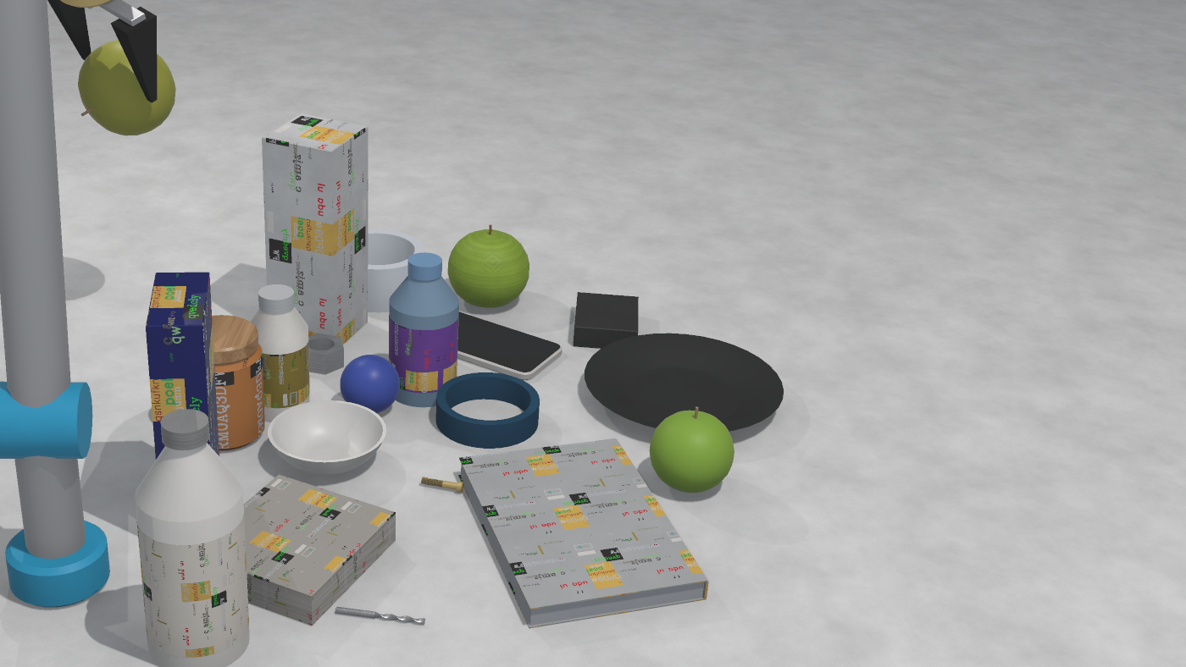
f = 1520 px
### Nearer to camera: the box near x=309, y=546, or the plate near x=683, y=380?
box

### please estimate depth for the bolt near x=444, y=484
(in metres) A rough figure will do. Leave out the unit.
1.2

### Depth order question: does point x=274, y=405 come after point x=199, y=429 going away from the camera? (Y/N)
Y

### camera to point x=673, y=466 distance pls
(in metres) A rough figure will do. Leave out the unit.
1.2

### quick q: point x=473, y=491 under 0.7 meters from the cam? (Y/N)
N

